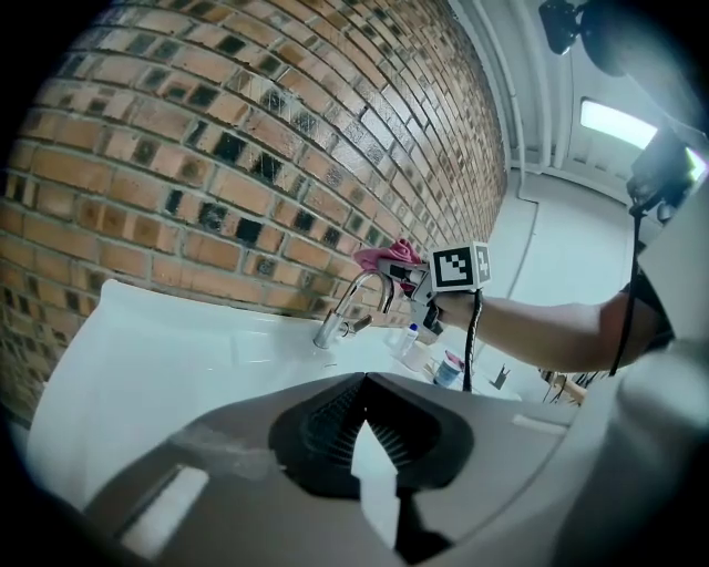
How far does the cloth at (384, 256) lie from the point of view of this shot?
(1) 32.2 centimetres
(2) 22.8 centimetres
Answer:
1
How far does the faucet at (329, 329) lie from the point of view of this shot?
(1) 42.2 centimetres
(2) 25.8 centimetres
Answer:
1
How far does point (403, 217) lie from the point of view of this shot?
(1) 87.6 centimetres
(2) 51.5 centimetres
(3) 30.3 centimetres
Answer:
2
